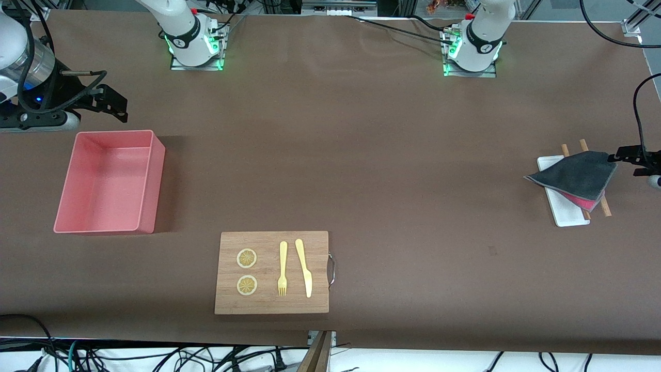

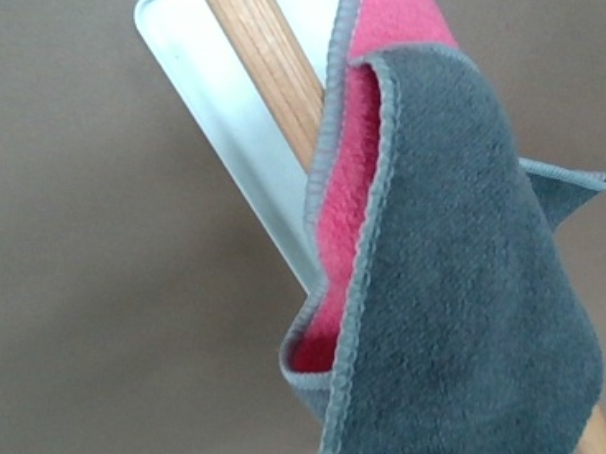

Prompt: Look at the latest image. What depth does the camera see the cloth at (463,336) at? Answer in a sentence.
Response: Its depth is about 17.0 centimetres.

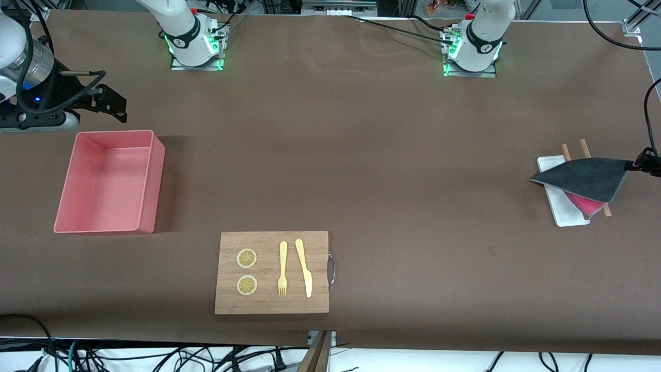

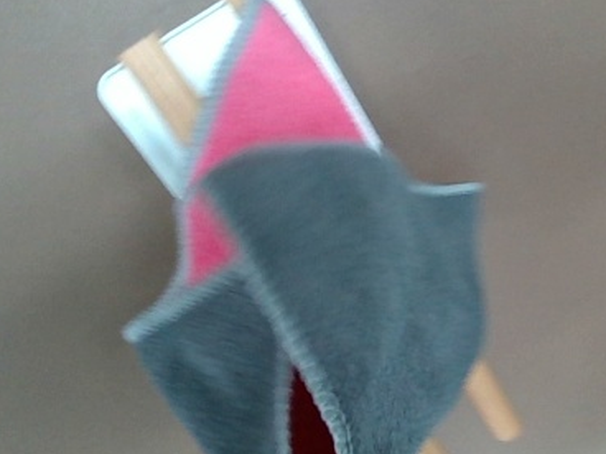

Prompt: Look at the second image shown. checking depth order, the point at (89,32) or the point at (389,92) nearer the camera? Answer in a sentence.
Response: I'd say the point at (389,92).

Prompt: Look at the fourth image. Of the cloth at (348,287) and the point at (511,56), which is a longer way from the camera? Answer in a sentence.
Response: The point at (511,56) is further.

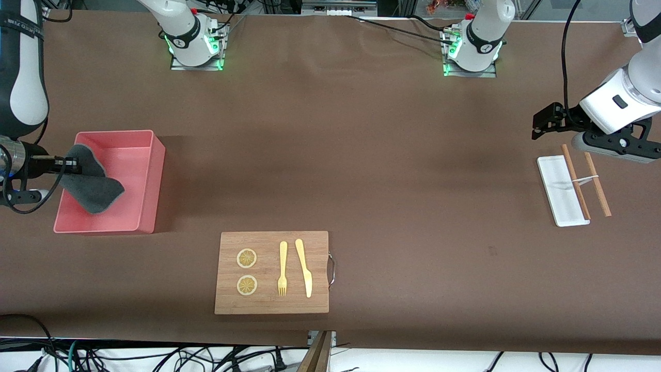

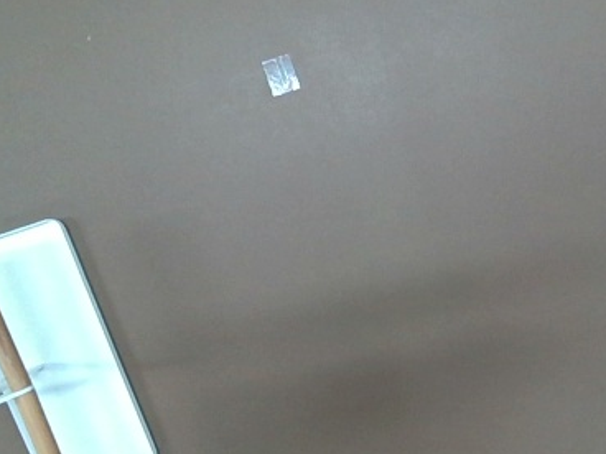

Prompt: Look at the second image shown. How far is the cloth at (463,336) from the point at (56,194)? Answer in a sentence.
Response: It comes to 19.1 centimetres.

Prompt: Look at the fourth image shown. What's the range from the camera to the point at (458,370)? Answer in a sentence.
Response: I'd estimate 21.2 centimetres.

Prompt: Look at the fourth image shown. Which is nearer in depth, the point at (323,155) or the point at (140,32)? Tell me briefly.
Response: Going with the point at (323,155).

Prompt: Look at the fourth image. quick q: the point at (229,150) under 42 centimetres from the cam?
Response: Yep.

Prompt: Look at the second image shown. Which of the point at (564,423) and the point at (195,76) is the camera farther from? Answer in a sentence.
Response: The farther one is the point at (195,76).

